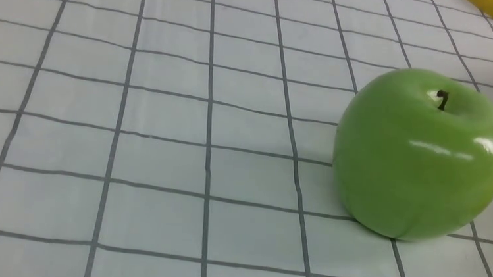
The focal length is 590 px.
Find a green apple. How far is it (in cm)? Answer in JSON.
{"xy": [421, 136], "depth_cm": 25.4}
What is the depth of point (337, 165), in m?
0.288
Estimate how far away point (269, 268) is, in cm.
26.6
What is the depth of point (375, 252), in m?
0.289
